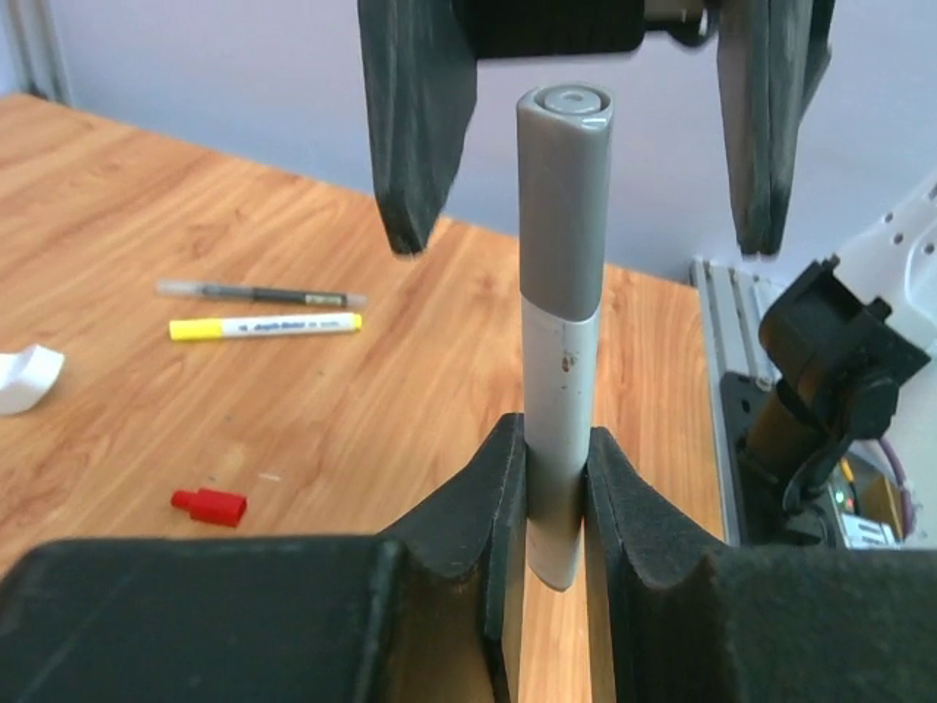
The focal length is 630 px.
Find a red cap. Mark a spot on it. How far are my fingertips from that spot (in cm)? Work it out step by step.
Where the fingertips would meet: at (557, 436), depth ~ 14.9 cm
Red cap: at (210, 507), depth ~ 31.4 cm
Ahead = object depth - fingertip depth = 31.4 - 14.9 = 16.5 cm
Right of the fingertips ~ -17.4 cm
Down from the fingertips ~ 5.6 cm
Distance = sqrt(ahead**2 + right**2 + down**2) = sqrt(16.5**2 + (-17.4)**2 + 5.6**2) = 24.6 cm
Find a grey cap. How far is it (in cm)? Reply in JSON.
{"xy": [565, 205], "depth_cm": 7.8}
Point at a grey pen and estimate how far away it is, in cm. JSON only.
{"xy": [561, 388], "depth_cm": 10.1}
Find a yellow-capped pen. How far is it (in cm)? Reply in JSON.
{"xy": [265, 325], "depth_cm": 43.0}
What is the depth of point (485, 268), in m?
0.577
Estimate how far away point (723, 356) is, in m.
0.565
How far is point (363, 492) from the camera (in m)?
0.356
